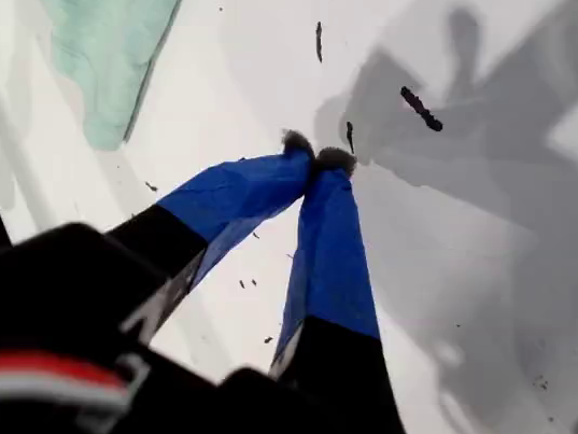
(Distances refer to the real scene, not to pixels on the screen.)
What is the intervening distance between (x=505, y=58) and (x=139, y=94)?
0.164 metres

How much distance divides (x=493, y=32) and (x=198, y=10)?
0.108m

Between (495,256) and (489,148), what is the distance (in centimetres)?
2.7

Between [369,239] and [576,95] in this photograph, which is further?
[369,239]

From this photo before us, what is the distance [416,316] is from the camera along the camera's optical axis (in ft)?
0.500

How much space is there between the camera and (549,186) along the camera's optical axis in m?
0.112

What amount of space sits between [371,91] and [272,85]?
0.039m

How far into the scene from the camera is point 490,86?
11.4 cm

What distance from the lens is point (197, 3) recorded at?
0.181 metres

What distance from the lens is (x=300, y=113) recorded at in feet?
0.524

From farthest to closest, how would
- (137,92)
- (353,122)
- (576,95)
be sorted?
(137,92) > (353,122) > (576,95)

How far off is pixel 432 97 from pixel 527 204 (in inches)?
1.31

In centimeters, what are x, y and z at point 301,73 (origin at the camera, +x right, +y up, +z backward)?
(0.4, 4.2, -15.4)

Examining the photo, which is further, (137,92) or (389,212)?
(137,92)

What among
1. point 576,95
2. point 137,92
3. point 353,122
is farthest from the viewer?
point 137,92

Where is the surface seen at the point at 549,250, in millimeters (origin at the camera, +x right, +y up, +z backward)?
(58, -7, -117)

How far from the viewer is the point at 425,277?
0.145 metres

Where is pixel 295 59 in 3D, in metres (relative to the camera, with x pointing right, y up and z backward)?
(0.002, 0.046, -0.155)

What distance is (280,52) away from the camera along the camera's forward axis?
0.158m

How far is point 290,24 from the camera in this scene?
0.152 m

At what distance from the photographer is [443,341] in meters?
0.147

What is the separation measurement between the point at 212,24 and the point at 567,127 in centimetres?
11.9
